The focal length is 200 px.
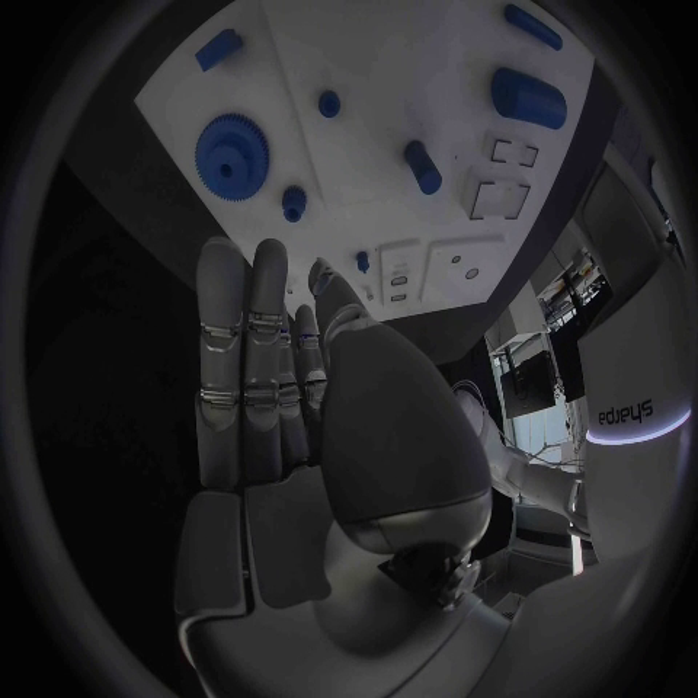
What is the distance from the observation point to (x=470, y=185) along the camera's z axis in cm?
14.2

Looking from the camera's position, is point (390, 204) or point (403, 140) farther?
point (390, 204)

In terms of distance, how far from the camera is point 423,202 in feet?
0.563

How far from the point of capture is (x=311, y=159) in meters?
0.121

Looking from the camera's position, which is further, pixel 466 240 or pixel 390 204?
pixel 466 240

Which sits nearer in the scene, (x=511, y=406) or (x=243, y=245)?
(x=243, y=245)

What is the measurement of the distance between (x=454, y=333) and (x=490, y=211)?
0.354 metres

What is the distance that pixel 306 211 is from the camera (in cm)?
17.3

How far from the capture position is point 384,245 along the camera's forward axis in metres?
0.218

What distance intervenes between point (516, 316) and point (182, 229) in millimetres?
1674

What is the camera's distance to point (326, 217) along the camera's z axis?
0.182m

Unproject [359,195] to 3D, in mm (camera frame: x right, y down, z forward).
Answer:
(14, -107, 151)

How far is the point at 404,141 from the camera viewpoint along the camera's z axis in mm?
112

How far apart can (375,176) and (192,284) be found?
268 millimetres

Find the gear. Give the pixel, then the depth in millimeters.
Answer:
(229, 150), 97 millimeters

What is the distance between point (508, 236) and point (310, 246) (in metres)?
0.267

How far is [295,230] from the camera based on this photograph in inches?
7.48

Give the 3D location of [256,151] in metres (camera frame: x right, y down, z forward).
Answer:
(-0.066, -0.118, 0.110)
